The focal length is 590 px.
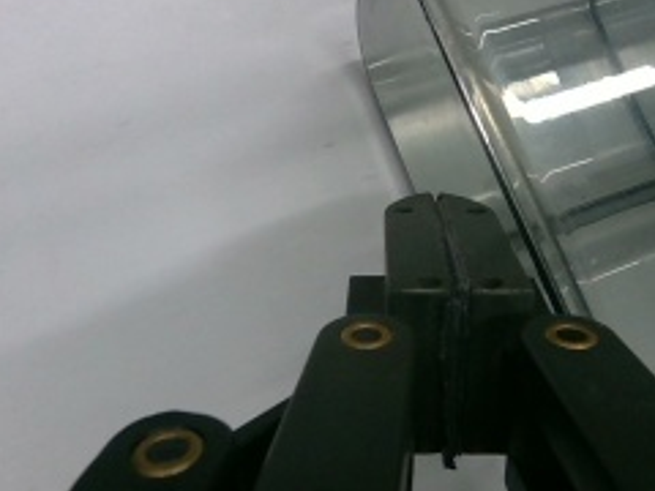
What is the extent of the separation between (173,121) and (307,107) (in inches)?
1.17

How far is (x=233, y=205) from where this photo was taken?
0.132 meters

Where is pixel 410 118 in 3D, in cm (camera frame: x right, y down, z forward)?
(1.9, -2.8, 13.0)

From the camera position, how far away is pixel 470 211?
11.1 cm

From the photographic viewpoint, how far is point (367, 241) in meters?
0.130

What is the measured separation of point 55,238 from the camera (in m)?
0.129

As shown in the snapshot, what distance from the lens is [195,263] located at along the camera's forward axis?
12.9 centimetres

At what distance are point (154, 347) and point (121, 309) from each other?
10 mm

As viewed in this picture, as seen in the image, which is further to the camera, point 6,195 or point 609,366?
point 6,195

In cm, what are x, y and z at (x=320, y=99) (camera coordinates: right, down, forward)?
(-0.1, -3.4, 14.0)

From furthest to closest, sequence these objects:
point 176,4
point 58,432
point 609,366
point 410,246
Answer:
1. point 176,4
2. point 58,432
3. point 410,246
4. point 609,366

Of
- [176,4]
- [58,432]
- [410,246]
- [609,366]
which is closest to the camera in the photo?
[609,366]

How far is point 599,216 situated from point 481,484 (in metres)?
0.066

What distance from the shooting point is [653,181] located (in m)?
0.138

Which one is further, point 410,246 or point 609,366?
point 410,246

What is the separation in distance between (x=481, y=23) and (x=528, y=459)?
10.9cm

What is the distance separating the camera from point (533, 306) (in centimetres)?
8.1

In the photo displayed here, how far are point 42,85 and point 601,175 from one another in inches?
5.04

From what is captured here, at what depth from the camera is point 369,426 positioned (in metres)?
0.062

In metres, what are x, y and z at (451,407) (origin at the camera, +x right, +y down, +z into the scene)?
(0.018, 0.023, 0.083)

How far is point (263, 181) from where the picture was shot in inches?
5.27

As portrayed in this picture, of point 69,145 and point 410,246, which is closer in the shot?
point 410,246

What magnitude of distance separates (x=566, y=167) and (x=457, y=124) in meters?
0.029
